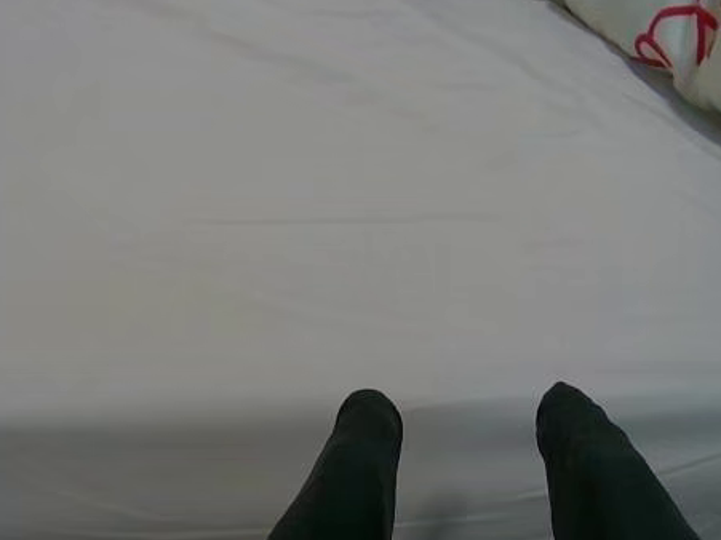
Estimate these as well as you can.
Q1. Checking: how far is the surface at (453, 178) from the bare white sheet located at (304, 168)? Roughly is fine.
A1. 0.06 metres

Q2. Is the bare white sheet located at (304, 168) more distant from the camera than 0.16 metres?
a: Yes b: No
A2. a

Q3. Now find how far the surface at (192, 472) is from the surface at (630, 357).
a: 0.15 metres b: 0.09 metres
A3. a

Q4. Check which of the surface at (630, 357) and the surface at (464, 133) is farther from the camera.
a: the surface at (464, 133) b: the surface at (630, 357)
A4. a

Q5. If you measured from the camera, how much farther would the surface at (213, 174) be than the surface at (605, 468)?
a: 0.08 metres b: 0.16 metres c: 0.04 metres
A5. b

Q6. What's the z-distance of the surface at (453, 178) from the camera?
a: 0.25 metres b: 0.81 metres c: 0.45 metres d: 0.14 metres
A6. a

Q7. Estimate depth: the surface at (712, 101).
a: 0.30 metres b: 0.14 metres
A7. a

